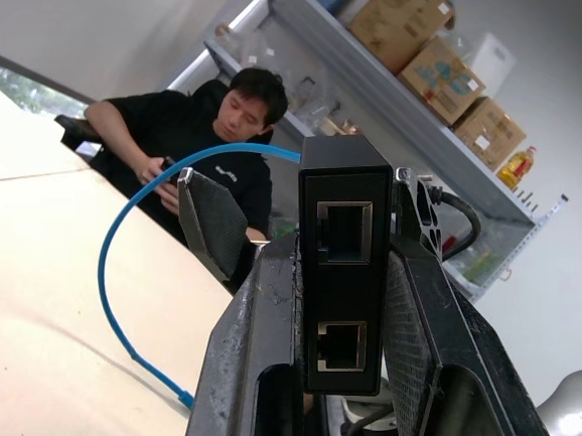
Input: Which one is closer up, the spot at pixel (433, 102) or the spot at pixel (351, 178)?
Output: The spot at pixel (351, 178)
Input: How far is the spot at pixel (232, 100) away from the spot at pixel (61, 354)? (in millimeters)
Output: About 1019mm
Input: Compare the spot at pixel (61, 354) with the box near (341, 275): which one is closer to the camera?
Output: The box near (341, 275)
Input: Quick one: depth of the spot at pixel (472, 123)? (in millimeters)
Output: About 1459mm
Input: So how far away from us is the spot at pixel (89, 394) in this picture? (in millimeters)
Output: About 274mm
